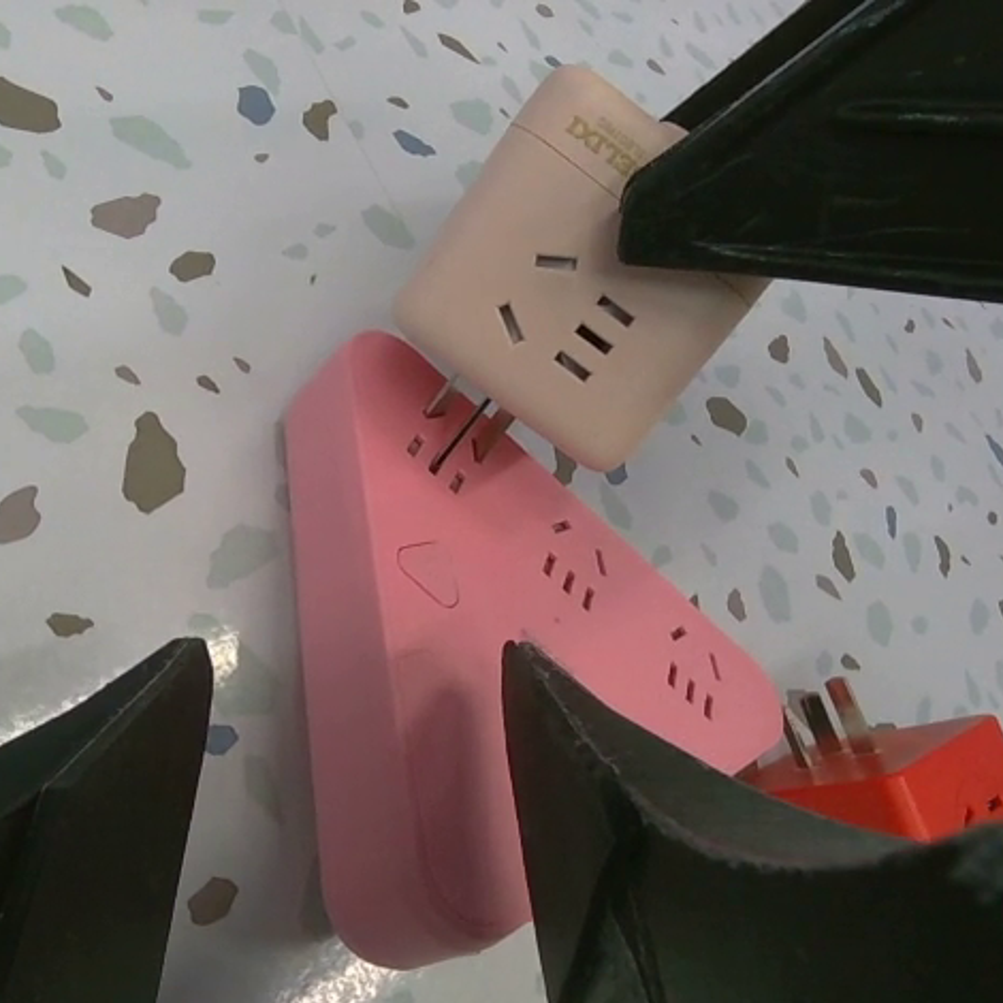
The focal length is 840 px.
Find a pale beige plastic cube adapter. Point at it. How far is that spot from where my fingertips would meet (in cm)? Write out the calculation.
Where the fingertips would meet: pixel (353, 656), depth ≈ 14.8 cm
Pale beige plastic cube adapter: pixel (583, 342), depth ≈ 15.5 cm
Ahead = object depth − fingertip depth = 15.5 − 14.8 = 0.7 cm
Right of the fingertips ≈ 4.2 cm
Down from the fingertips ≈ -5.7 cm
Total distance = √(ahead² + right² + down²) = √(0.7² + 4.2² + (-5.7)²) = 7.1 cm
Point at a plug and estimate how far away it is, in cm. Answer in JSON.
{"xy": [948, 777], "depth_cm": 19.7}
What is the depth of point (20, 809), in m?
0.075
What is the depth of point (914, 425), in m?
0.384
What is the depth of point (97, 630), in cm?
17.2
